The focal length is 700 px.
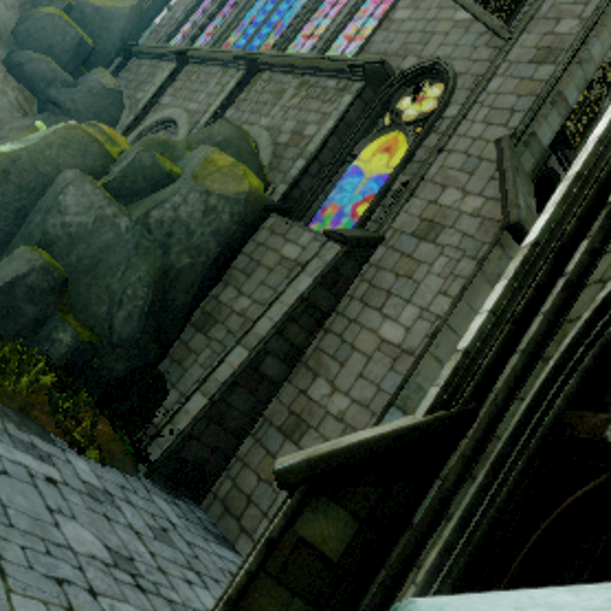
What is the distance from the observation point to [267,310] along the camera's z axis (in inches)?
562

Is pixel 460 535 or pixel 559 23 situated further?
pixel 559 23

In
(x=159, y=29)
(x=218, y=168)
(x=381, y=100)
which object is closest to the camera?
(x=218, y=168)

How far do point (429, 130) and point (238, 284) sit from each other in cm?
557

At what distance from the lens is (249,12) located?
2550cm

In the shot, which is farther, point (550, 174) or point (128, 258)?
point (550, 174)

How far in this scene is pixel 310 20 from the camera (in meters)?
22.4

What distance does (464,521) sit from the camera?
4045mm

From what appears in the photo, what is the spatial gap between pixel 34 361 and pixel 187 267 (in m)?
3.83

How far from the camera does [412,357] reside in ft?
42.5

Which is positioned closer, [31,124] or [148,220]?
[148,220]

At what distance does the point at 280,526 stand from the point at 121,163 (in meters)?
12.2

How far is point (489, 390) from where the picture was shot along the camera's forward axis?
5.23 metres

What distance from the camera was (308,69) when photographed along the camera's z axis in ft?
64.2

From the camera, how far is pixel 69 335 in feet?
43.1

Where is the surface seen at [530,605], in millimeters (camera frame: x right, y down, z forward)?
(308, 403, 1068)

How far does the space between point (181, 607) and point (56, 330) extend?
20.1ft

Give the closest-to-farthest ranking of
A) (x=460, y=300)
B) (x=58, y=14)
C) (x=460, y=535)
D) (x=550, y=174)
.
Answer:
(x=460, y=535)
(x=460, y=300)
(x=550, y=174)
(x=58, y=14)

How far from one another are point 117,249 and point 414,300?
19.7ft

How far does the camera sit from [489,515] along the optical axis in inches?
154

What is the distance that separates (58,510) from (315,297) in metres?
6.84

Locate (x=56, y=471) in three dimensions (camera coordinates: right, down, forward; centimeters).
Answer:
(-350, 223, 1006)

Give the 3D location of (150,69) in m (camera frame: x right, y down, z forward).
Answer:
(-6.34, -9.68, 27.18)
